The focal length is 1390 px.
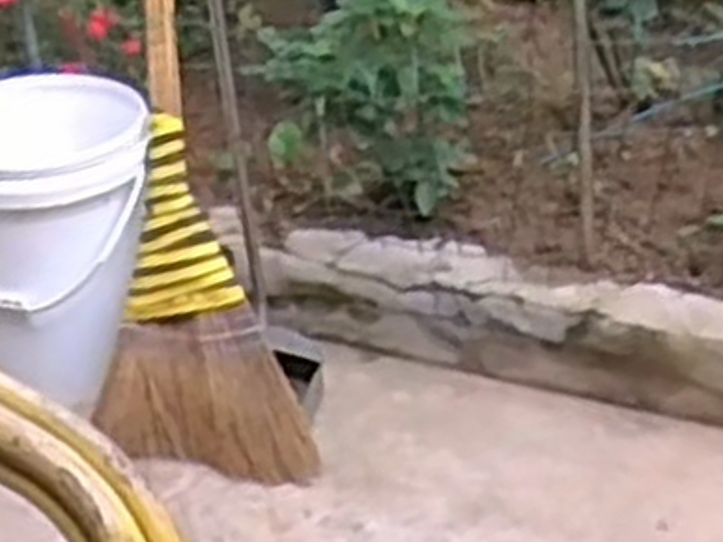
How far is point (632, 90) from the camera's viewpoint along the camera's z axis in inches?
91.55

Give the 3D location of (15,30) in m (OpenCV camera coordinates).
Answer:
(-0.552, -0.384, 2.194)

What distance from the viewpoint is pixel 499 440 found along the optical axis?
5.989ft

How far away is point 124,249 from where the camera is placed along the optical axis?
5.758 ft

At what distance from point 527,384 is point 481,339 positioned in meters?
0.09

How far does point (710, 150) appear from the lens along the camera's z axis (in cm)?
225.3

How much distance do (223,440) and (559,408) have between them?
470mm

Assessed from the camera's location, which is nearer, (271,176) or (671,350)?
(671,350)

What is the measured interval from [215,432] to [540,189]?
733mm

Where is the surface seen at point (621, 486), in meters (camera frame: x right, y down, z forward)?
(0.321, 0.267, 1.731)

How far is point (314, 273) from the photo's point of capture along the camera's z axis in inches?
77.76

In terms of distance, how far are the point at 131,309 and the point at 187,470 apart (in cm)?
21.6

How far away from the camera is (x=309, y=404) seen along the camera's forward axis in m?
1.87

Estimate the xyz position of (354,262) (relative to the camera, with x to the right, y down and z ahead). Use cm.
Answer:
(-1.1, -1.2, 195.7)

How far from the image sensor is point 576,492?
1713 millimetres

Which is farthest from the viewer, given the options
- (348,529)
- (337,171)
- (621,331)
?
(337,171)

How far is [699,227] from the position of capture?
81.89 inches

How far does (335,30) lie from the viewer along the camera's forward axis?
6.412 feet

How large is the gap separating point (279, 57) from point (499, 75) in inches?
29.14

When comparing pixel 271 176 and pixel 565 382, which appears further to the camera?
pixel 271 176

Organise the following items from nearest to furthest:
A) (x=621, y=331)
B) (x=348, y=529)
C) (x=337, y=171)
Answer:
(x=348, y=529)
(x=621, y=331)
(x=337, y=171)

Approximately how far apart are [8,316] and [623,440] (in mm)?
822
